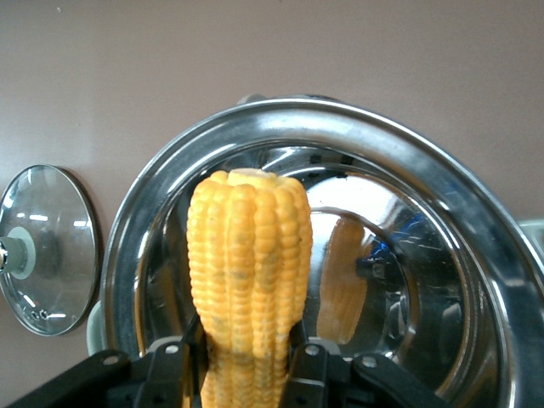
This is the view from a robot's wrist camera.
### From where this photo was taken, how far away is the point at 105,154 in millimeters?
Around 404 mm

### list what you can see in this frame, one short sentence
There's a yellow corn cob, a shiny round metal pan or bowl, a round glass lid with a knob, and black gripper fingers.

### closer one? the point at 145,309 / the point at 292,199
The point at 292,199

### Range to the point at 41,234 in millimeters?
Around 445 mm

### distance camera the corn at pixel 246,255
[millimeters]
Around 113 mm

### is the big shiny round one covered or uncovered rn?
uncovered

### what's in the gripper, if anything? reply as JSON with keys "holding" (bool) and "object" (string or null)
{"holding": true, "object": "corn cob"}

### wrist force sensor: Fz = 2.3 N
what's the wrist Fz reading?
2.3 N

